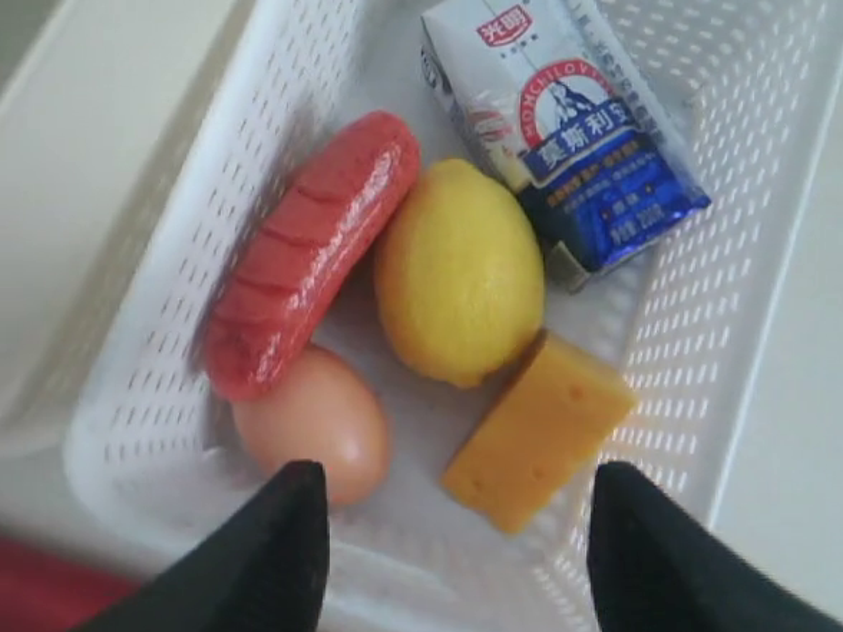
Input: From the jaws, how far left or right is the red cloth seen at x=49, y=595? Roughly is fine. Tell me briefly.
Output: Roughly 128 mm to the left for the red cloth.
Input: Looking at the gripper, is the sausage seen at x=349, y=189 off to its left or its right? Tell me briefly.
Output: I'm going with left.
Input: how far left-right is the white basket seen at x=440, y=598 relative to the hand
Roughly is fine. Tell me briefly.
Output: Something like 5 mm to the left.
Input: camera to the red cloth distance pls
Roughly is fine. Tell me briefly.
Output: 223 mm from the camera.
Input: Approach-axis distance from fingertips to the white basket, please. Roughly is fine. Tell me briefly.
Output: Close to 45 mm.
Input: in gripper frame, up/down to the red cloth? Roughly is fine. Tell me briefly.
Output: Move 87 mm down.
